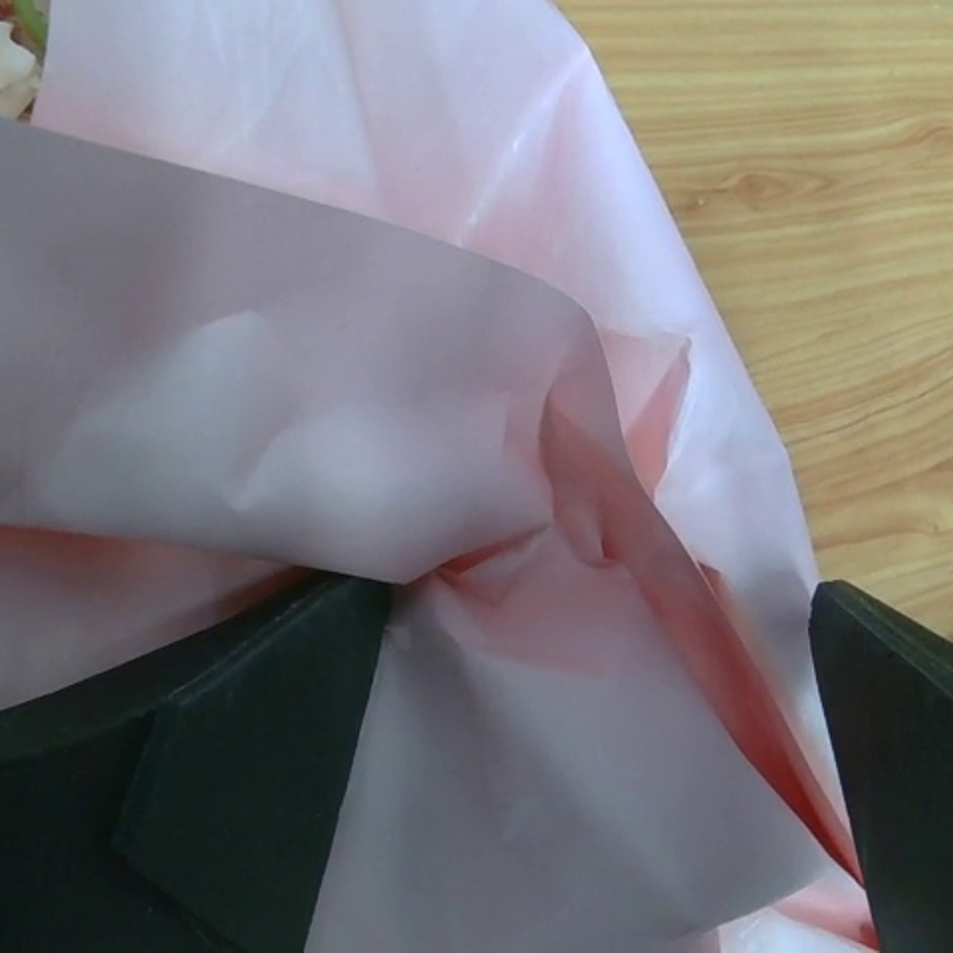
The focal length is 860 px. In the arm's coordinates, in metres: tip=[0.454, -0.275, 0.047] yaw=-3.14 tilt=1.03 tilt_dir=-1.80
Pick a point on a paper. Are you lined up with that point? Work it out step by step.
Paper: at (122, 386)
Going straight down, the gripper lands at: (581, 591)
Gap right in the image ≈ -0.071 m
Gap up in the image ≈ 0.025 m
Image right, in the arm's axes = (cos(yaw), sin(yaw)) = (cos(-3.14), sin(-3.14)) = (-1.000, -0.002)
Image up, in the arm's axes = (-sin(yaw), cos(yaw)) = (0.002, -1.000)
Move = gap right × image right + gap up × image up = -0.071 × (-1.000, -0.002) + 0.025 × (0.002, -1.000) = (0.071, -0.025) m
Target = tip + move = (0.454, -0.275) + (0.071, -0.025) = (0.525, -0.300) m
Distance to move = √(0.071² + (-0.025)²) = 0.075 m
Lined up (within 0.02 m)? 0.075 ≥ 0.02, so no
